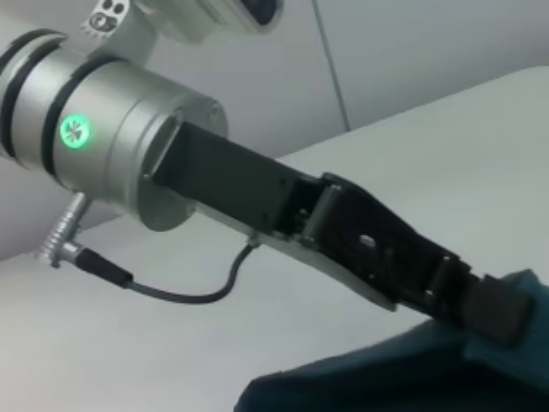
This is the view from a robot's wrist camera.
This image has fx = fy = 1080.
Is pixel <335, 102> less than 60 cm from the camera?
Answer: no
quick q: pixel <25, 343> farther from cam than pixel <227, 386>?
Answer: yes
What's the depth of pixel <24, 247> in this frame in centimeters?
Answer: 86.8 cm
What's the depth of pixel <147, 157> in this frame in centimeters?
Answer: 40.1 cm
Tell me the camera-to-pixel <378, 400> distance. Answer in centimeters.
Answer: 49.2 cm
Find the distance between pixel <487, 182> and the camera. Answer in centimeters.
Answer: 69.4 cm
